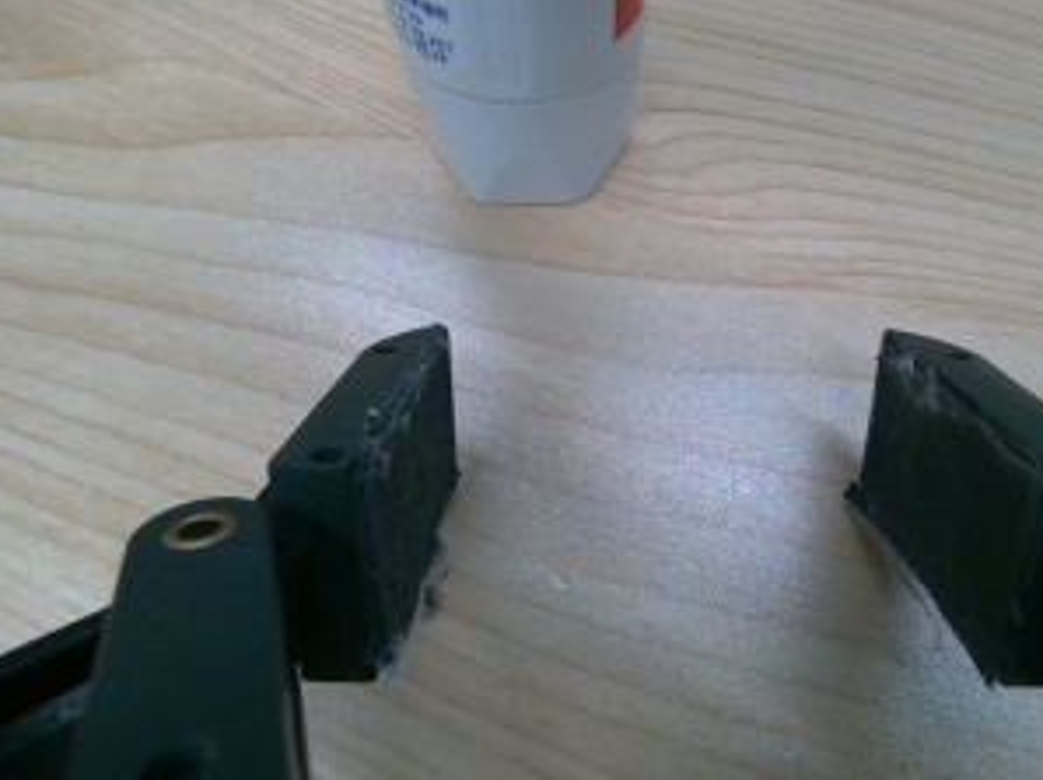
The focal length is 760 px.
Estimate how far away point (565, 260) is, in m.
0.13
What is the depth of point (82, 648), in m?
0.06
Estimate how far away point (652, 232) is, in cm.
13.0
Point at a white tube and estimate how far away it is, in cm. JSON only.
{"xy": [516, 12], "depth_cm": 9.6}
